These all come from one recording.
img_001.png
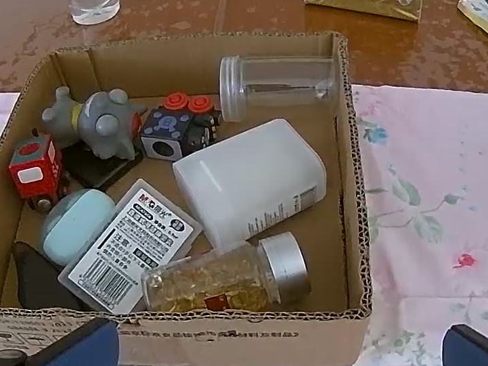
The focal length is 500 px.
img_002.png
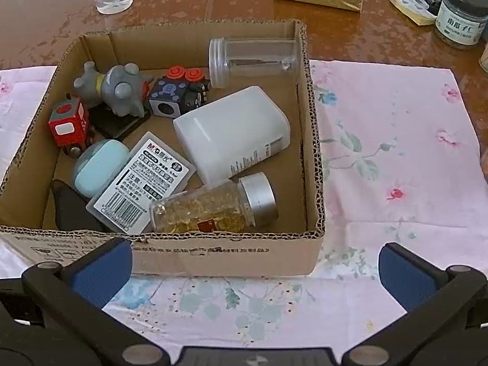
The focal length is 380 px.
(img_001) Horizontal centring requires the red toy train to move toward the right.
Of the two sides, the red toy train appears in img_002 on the left.
